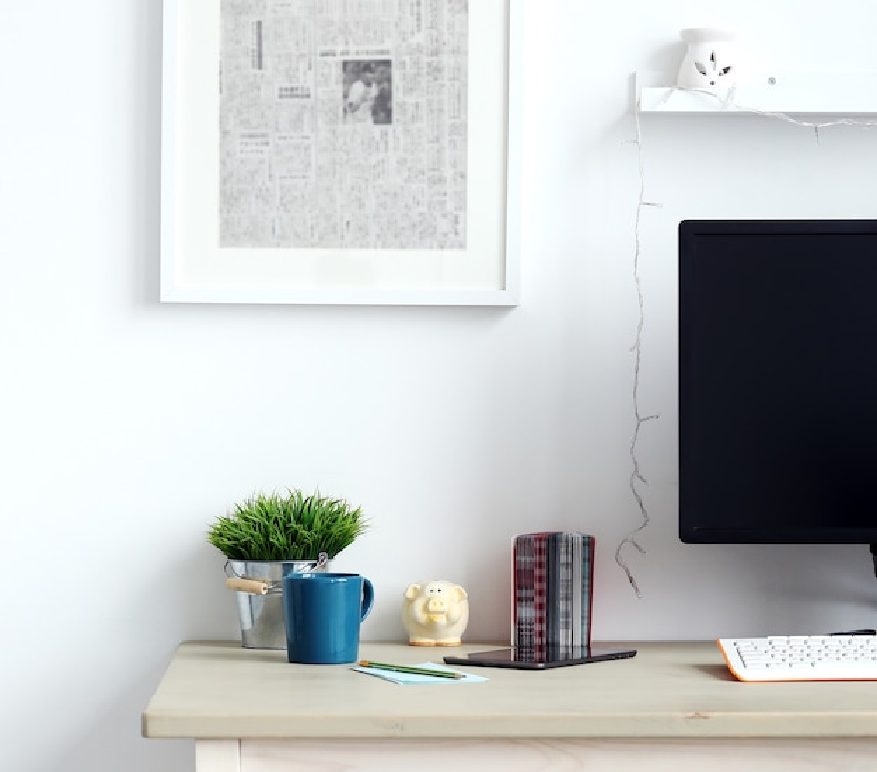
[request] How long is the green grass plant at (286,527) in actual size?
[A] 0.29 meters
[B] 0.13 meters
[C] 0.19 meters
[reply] [C] 0.19 meters
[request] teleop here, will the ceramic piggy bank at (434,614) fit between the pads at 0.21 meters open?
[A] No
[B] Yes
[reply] [B] Yes
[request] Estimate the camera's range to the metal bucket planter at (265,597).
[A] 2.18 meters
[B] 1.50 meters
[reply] [A] 2.18 meters
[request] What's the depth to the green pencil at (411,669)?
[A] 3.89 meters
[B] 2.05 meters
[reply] [B] 2.05 meters
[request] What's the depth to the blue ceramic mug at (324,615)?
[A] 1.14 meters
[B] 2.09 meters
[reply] [B] 2.09 meters
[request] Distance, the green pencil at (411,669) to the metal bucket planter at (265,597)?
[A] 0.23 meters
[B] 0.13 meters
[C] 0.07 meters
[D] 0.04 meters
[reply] [A] 0.23 meters
